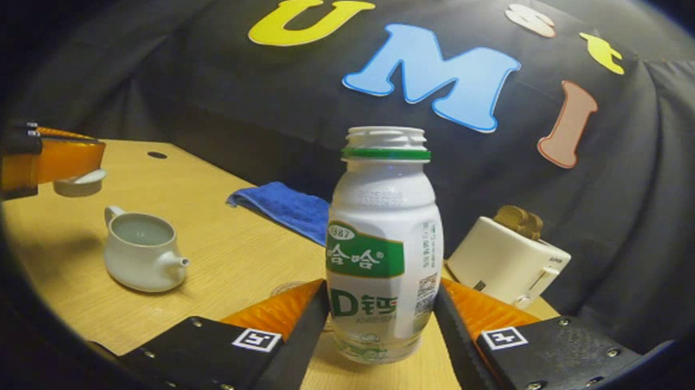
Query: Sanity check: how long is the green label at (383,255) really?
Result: about 3.4 cm
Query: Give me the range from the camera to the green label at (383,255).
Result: about 10.4 cm
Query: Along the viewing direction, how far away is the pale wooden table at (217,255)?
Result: about 22.7 cm
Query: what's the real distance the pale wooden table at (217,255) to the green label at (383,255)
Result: about 20.3 cm
